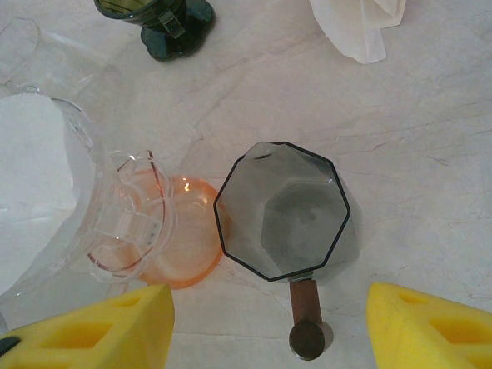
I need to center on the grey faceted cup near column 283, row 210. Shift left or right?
Going by the photo, right.
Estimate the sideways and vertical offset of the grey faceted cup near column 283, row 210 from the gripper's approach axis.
You'd move 1.1 cm to the right and 3.4 cm down.
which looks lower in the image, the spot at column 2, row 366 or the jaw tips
The spot at column 2, row 366 is lower in the image.
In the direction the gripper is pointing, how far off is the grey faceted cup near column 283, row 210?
About 10.3 cm along the axis.
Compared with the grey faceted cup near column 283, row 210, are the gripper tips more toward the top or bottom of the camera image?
The gripper tips are nearer the bottom of the camera image than the grey faceted cup near column 283, row 210.
